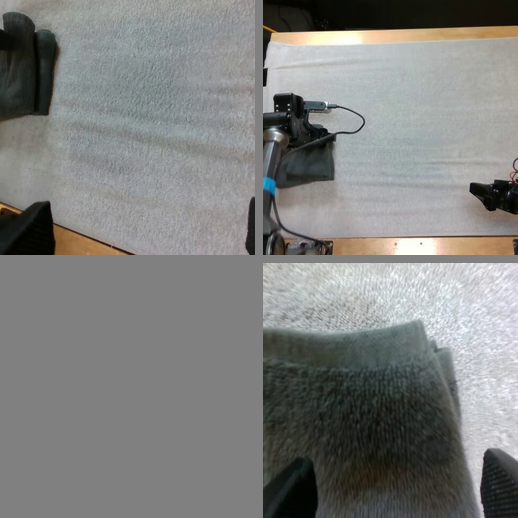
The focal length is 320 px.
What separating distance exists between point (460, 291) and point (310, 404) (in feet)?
0.379

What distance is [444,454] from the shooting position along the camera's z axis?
12.4 cm

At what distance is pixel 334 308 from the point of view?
0.189 m

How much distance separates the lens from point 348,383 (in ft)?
0.387

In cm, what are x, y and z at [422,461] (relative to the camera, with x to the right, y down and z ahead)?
(1.2, 2.7, 12.3)

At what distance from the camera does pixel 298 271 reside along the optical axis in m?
0.187

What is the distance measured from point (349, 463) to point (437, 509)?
0.128 feet

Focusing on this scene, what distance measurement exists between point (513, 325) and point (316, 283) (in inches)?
4.60

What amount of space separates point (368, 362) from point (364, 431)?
2.5 cm

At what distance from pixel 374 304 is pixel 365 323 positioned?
0.012 metres

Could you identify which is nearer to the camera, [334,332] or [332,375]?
[332,375]

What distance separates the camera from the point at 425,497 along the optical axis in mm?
125

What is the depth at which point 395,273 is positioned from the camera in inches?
7.40

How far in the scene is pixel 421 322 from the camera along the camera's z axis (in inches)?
7.40

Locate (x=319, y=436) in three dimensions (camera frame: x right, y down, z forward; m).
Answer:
(-0.028, 0.018, 0.124)

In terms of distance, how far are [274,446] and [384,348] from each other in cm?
6.0

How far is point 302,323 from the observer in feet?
0.622

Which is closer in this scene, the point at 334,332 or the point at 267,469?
the point at 267,469

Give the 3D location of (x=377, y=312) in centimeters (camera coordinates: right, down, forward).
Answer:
(-0.8, -4.5, 19.0)

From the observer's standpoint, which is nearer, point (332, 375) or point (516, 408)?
point (332, 375)

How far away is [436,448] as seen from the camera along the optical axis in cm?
12.3
